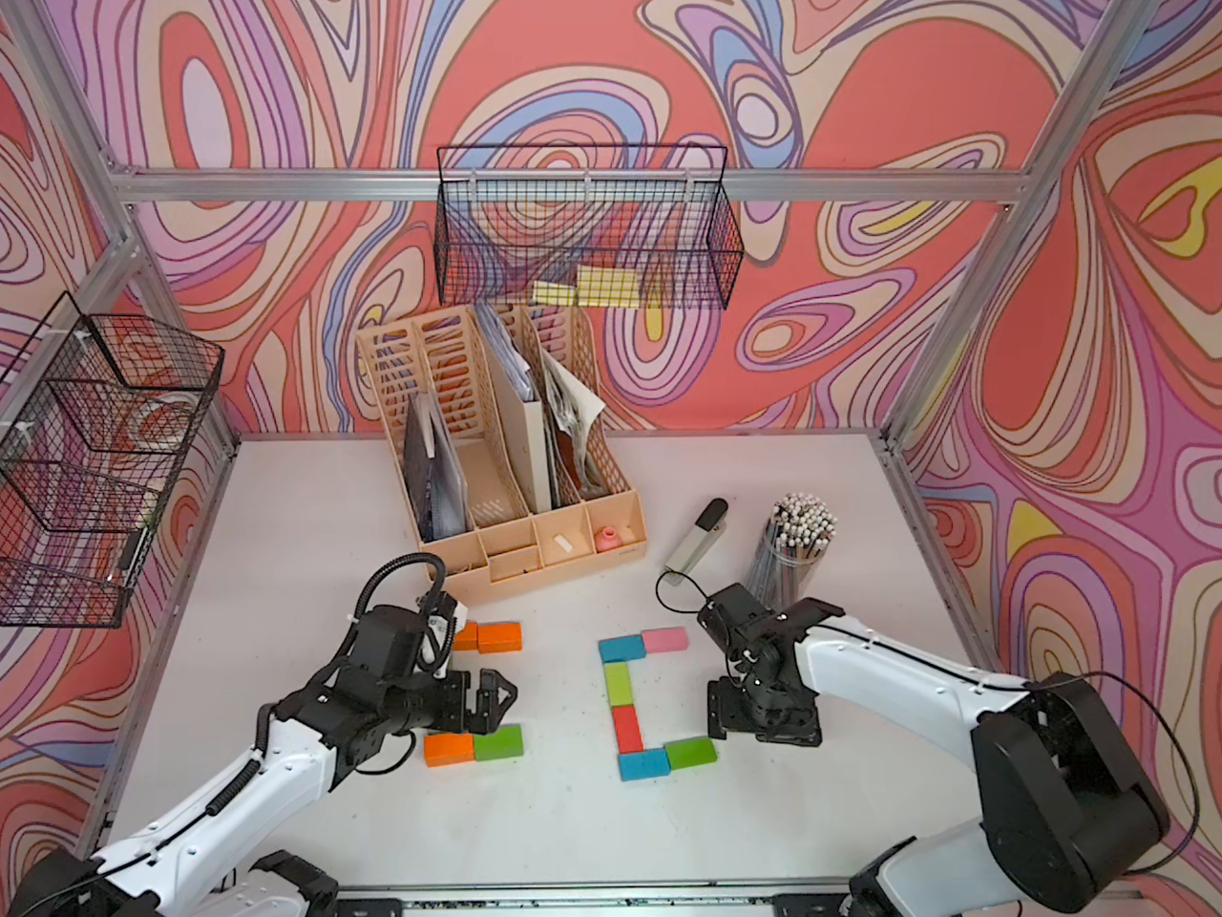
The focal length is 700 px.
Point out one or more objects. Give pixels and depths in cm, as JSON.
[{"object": "orange block", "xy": [507, 636], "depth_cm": 97.1}, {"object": "red block", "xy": [628, 730], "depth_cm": 89.2}, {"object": "orange block", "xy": [440, 751], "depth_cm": 86.2}, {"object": "green block", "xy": [507, 742], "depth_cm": 87.6}, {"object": "yellow sticky notes pad", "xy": [579, 292], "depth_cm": 86.7}, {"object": "beige plastic file organizer", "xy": [513, 479], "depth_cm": 105.1}]
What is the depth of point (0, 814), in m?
0.74
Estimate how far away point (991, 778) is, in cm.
45.8
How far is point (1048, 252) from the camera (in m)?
0.92
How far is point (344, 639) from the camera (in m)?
0.67
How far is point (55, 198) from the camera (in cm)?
83.2
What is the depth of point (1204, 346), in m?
0.70
